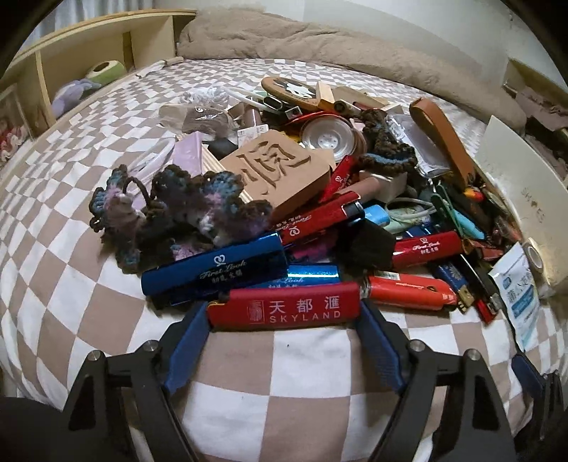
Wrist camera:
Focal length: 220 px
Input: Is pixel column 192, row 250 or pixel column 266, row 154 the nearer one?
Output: The nearer one is pixel column 192, row 250.
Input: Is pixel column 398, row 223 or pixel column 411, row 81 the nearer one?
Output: The nearer one is pixel column 398, row 223.
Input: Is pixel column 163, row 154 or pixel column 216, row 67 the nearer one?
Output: The nearer one is pixel column 163, row 154.
